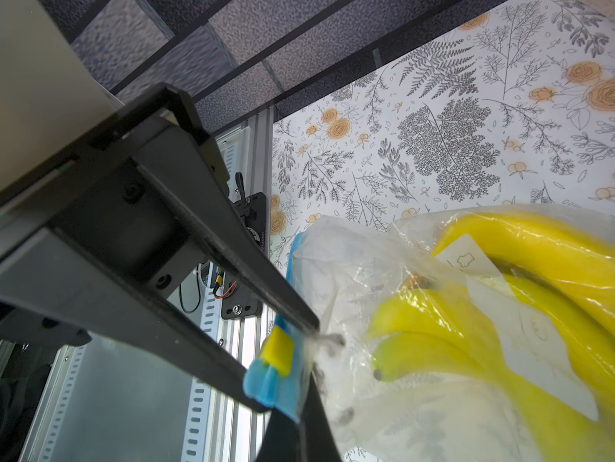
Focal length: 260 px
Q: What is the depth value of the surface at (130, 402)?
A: around 40.2 cm
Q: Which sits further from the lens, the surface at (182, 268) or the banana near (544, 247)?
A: the banana near (544, 247)
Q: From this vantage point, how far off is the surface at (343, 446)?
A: around 25.2 cm
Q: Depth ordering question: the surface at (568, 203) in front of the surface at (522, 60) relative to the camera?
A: yes
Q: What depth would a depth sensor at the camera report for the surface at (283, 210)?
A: around 41.6 cm
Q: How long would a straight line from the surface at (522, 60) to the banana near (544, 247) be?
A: around 25.1 cm
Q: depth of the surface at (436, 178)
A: around 32.6 cm
